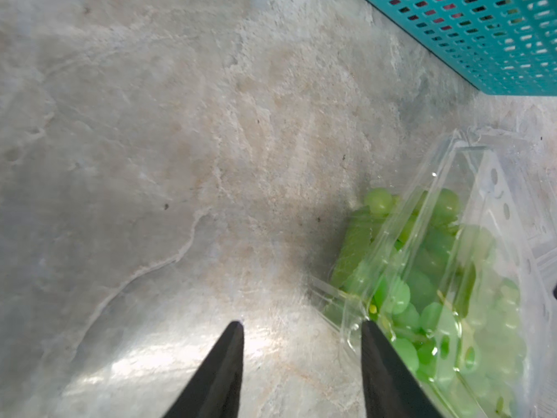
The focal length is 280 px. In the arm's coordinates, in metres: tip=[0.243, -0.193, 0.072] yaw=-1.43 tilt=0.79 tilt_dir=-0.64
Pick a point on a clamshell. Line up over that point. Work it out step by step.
Clamshell: at (515, 186)
Where the gripper would land: (237, 285)
Error right in the image ≈ 0.367 m
Error up in the image ≈ 0.050 m
Image right, in the arm's axes = (cos(yaw), sin(yaw)) = (cos(-1.43), sin(-1.43)) = (0.140, -0.990)
Image up, in the arm's axes = (-sin(yaw), cos(yaw)) = (0.990, 0.140)
Move = error right × image right + error up × image up = 0.367 × (0.140, -0.990) + 0.050 × (0.990, 0.140) = (0.101, -0.356) m
Target = tip + move = (0.243, -0.193) + (0.101, -0.356) = (0.344, -0.549) m
Length of the move = √(0.101² + (-0.356)²) = 0.370 m
Lined up to begin with (within 0.02 m)? 0.370 ≥ 0.02, so no
